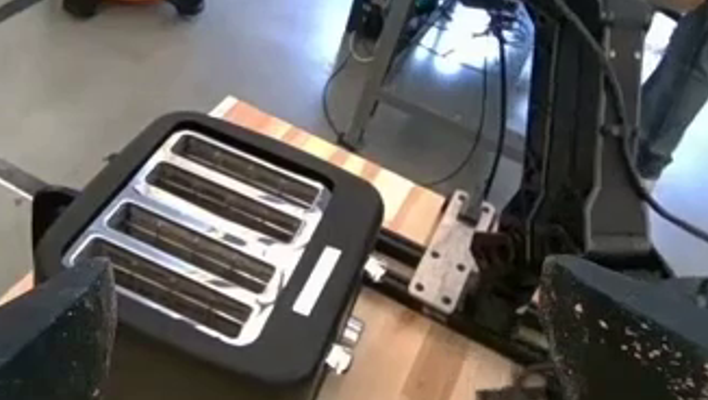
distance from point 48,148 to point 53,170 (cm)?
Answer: 10.8 centimeters
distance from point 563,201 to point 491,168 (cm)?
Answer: 197.8 centimeters
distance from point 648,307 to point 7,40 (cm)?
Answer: 274.5 centimeters
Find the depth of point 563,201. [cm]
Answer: 62.4 centimeters
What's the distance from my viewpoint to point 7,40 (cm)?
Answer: 242.6 centimeters
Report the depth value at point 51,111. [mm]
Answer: 2204 millimeters
